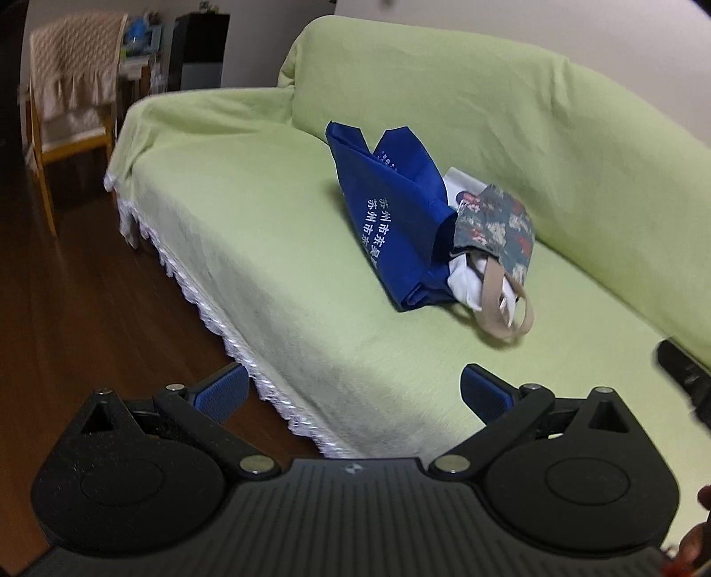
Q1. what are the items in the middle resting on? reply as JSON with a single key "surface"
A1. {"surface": "sofa with a pale green cover"}

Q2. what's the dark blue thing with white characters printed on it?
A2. It's a blue bag.

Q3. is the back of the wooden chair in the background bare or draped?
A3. The chair back is draped with a light cloth.

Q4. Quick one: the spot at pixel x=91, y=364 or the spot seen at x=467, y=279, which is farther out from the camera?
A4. the spot at pixel x=91, y=364

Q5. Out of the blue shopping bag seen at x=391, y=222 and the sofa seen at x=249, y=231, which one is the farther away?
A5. the sofa

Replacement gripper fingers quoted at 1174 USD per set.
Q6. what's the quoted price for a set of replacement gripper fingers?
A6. 1174 USD per set

